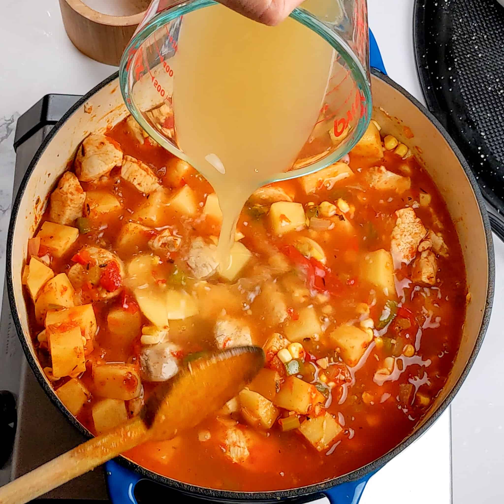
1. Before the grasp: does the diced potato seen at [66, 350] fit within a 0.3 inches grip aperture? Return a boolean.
False
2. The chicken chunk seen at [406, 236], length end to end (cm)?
3.9
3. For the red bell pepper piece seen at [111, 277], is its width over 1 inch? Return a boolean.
False
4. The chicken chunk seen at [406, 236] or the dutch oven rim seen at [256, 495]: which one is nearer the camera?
dutch oven rim
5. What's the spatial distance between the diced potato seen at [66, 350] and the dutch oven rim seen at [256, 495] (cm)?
13.5
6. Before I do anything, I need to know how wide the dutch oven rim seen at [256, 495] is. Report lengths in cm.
24.5
